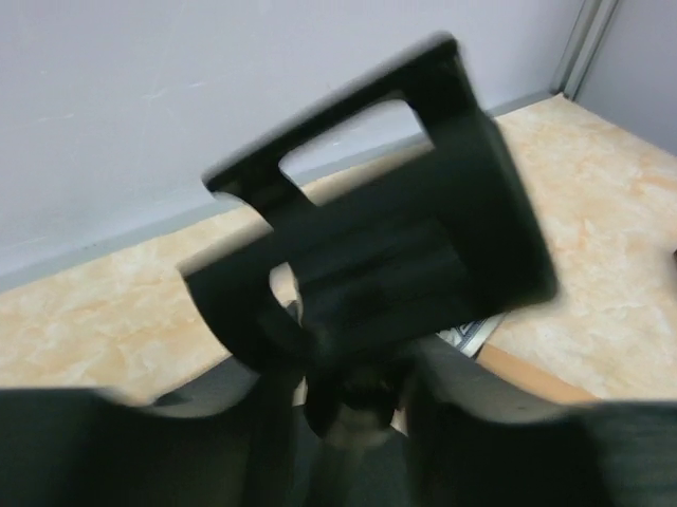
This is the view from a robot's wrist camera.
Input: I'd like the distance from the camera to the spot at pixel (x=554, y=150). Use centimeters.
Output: Maybe 45.6 centimeters.
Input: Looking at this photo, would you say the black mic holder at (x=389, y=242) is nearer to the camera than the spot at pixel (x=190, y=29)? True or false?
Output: True
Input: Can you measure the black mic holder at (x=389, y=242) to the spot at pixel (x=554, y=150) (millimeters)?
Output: Looks like 453 millimeters.
